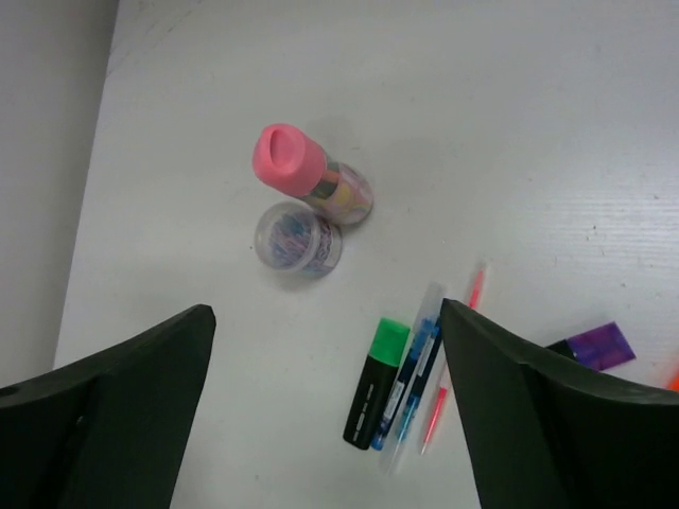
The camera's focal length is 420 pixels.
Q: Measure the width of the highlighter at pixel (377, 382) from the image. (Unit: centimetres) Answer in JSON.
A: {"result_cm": 2.6}
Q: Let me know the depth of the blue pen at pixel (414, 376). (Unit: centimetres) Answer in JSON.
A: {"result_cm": 32.7}
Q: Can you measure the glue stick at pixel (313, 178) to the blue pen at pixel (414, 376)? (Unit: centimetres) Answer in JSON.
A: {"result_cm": 17.1}
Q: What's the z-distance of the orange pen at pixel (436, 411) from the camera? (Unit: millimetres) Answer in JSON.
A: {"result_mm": 314}
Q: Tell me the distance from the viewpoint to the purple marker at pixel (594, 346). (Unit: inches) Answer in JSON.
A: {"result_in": 10.6}
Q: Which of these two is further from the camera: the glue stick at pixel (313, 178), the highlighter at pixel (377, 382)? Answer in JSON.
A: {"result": "highlighter"}
